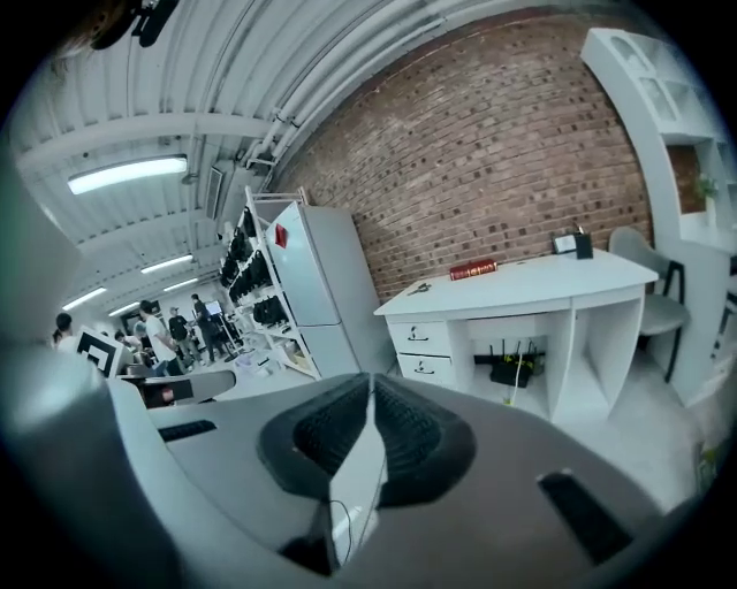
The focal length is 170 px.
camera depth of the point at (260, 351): 236 centimeters
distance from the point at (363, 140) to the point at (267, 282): 148 centimeters
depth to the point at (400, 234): 128 centimeters
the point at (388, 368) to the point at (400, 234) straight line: 116 centimeters
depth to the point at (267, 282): 146 centimeters
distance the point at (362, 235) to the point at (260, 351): 233 centimeters
